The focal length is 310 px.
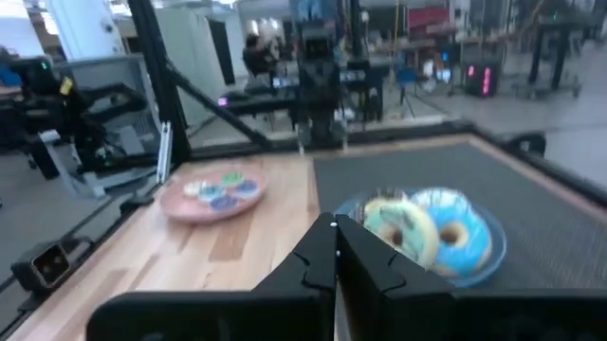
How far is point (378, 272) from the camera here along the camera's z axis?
65mm

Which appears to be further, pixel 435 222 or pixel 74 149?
pixel 74 149

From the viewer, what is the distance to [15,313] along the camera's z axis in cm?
35.3

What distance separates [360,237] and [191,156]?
77.2cm

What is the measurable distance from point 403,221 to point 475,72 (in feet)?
13.232

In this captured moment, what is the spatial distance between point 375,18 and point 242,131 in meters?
3.280

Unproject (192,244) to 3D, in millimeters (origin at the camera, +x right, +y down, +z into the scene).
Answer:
(-163, 105, 447)

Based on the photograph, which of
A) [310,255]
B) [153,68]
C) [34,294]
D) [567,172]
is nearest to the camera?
[310,255]

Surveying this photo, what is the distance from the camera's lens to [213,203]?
52.2cm

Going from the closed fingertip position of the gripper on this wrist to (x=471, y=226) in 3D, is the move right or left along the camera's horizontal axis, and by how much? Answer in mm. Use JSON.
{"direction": "right", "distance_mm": 165}

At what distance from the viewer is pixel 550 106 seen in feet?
10.406

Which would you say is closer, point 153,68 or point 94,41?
point 153,68

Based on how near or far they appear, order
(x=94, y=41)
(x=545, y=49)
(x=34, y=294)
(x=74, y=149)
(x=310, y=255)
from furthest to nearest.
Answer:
(x=545, y=49), (x=94, y=41), (x=74, y=149), (x=34, y=294), (x=310, y=255)

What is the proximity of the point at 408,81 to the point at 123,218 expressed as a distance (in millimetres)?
3752

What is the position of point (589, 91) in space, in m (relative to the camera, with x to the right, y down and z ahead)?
(3.060, -0.873, 3.290)

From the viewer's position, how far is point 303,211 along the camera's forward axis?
50.0 centimetres

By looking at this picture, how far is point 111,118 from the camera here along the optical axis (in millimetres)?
810

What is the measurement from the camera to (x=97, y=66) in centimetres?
125.0

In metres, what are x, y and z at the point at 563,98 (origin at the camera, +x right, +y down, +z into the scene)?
(2.781, -0.791, 3.280)

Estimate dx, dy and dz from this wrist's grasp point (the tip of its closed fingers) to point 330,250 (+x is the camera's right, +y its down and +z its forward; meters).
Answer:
(-0.004, 0.001, -0.032)

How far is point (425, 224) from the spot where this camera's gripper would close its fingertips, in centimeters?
22.5

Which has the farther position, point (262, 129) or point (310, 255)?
point (262, 129)

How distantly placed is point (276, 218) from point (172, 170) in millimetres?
395

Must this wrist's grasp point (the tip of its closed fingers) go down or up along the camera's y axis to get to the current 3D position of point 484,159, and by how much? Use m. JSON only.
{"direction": "up", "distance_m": 0.044}

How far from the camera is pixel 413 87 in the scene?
379.0 centimetres

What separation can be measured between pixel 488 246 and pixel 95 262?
0.499 meters

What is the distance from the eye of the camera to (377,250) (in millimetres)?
76
